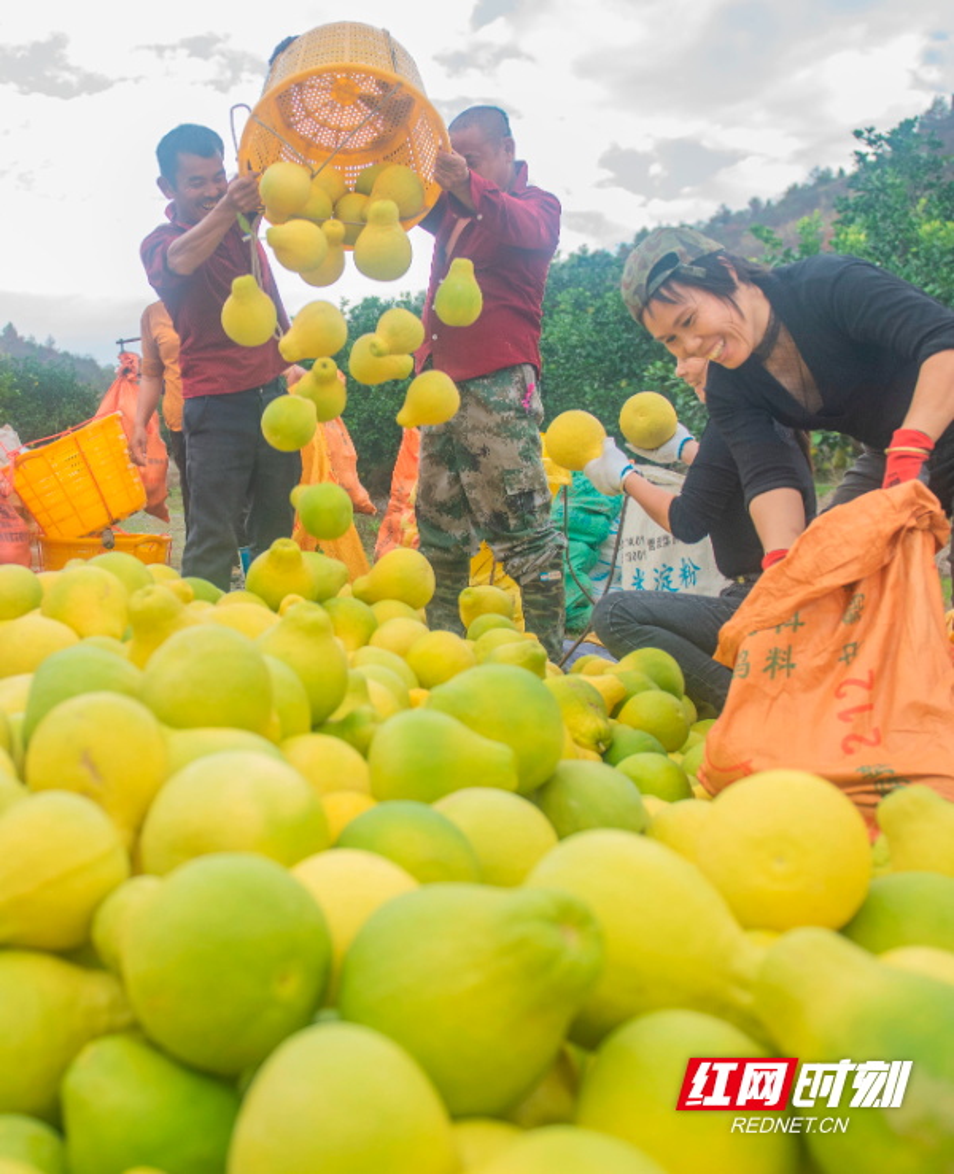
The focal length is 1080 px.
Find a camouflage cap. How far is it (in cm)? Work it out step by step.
Pixel: (662, 263)
Edge pixels: (624, 293), (701, 234)
Apparent size = sqrt((701 - 624)^2 + (293 - 234)^2) = 97 px
True size ≈ 18.2 cm
Depth = focal length * true size / apparent size = 1080 * 18.2 / 97 = 202.6 cm
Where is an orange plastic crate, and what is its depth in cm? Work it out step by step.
Pixel: (80, 479)
Edge pixels: (23, 501), (131, 460)
Apparent size = sqrt((131 - 23)^2 + (501 - 460)^2) = 116 px
True size ≈ 40.3 cm
Depth = focal length * true size / apparent size = 1080 * 40.3 / 116 = 375.2 cm
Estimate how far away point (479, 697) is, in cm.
131.1
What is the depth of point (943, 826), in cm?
120.2
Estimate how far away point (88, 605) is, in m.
1.521
